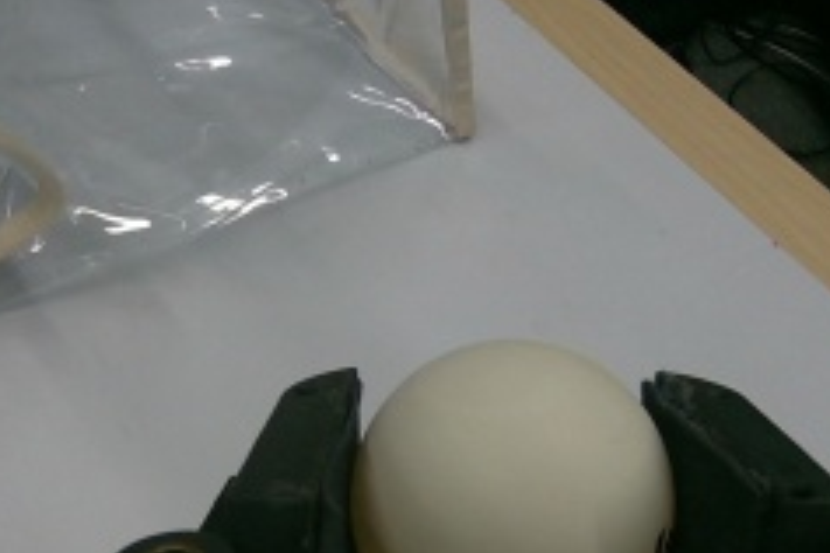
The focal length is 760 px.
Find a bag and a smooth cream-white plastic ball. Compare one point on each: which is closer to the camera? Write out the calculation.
Bag: at (43, 117), depth: about 32.0 cm
Smooth cream-white plastic ball: at (513, 470), depth: about 8.1 cm
Compare the depths: 8.1 < 32.0
Closer: smooth cream-white plastic ball
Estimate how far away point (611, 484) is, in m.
0.082
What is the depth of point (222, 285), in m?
0.291
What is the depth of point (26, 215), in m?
0.247
